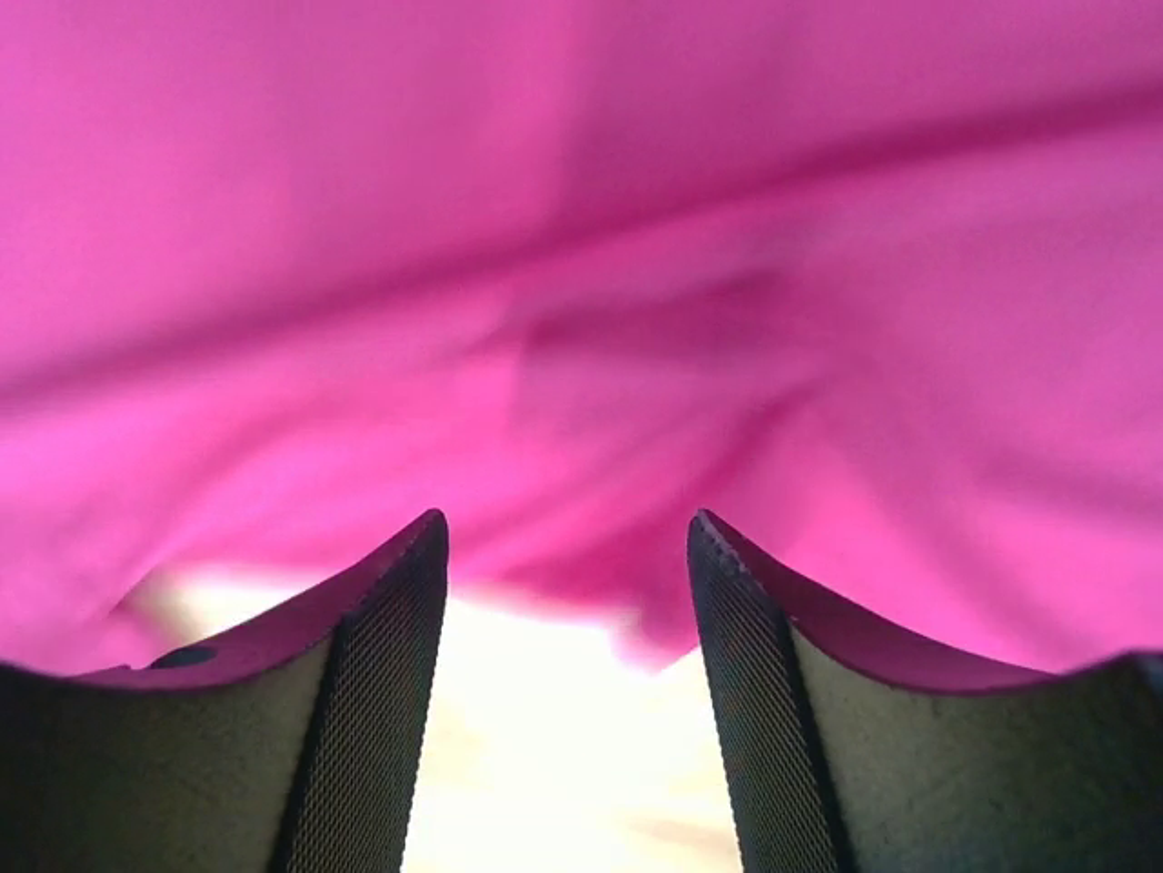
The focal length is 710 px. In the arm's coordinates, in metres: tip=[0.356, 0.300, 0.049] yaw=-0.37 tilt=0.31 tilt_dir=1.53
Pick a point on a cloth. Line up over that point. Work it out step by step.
Cloth: pixel (567, 273)
Going straight down, the gripper lands at: (582, 445)
Error right in the picture ≈ -0.002 m
Error up in the picture ≈ 0.045 m
Picture right, in the arm's axes = (cos(yaw), sin(yaw)) = (cos(-0.37), sin(-0.37)) = (0.932, -0.362)
Picture up, in the arm's axes = (-sin(yaw), cos(yaw)) = (0.362, 0.932)
Move = error right * picture right + error up * picture up = -0.002 * (0.932, -0.362) + 0.045 * (0.362, 0.932) = (0.014, 0.043) m
Target = tip + move = (0.356, 0.300) + (0.014, 0.043) = (0.370, 0.343) m
Distance to move = sqrt(0.014^2 + 0.043^2) = 0.045 m
Lined up already (within 0.02 m)? 0.045 >= 0.02, so no
